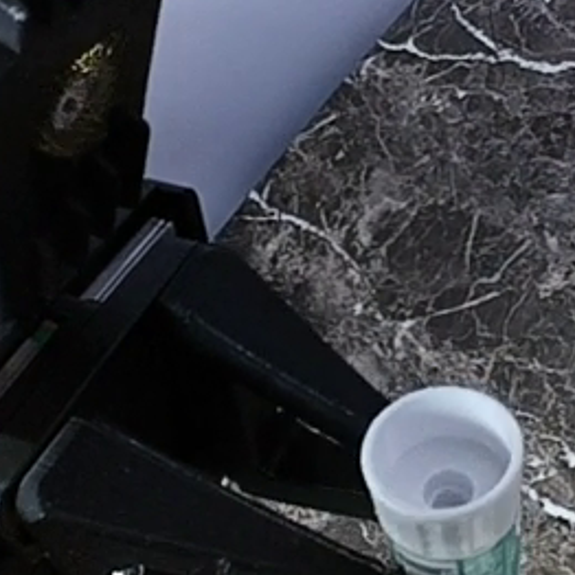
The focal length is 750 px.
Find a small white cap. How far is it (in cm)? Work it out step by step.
Pixel: (440, 455)
Endpoints: (363, 472), (521, 472)
Apparent span = 521 - 363 = 158 px
Real span ≈ 2.4 cm
Distance from the camera = focal length × real span / apparent span = 750 × 2.4 / 158 = 11.4 cm
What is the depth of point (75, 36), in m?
0.08
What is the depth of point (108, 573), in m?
0.12
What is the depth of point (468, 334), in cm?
40.6
